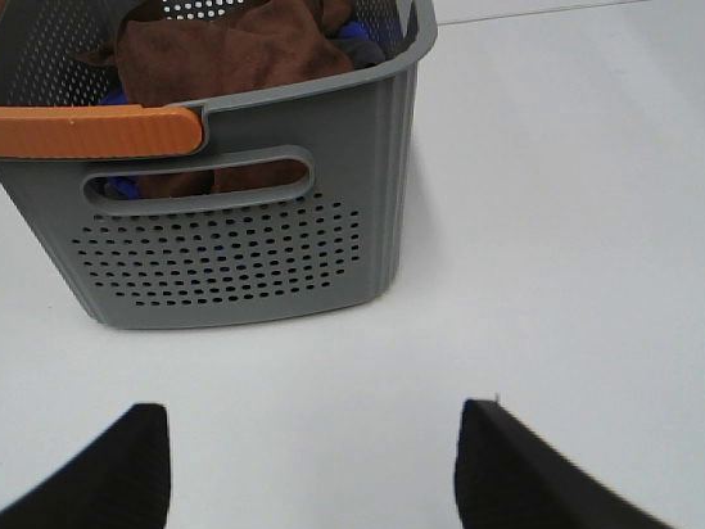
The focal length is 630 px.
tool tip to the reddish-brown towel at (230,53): 347 mm
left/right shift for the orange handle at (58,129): left 114 mm
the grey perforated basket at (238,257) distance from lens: 385 mm
